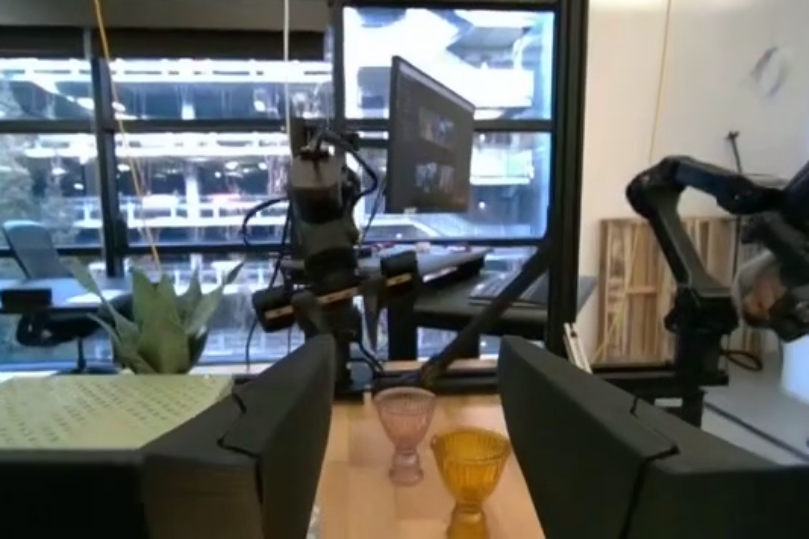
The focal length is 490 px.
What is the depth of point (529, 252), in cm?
339.5
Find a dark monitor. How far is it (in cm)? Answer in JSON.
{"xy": [431, 114], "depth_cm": 131.1}
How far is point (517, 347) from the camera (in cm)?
9.8
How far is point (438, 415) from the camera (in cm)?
69.6
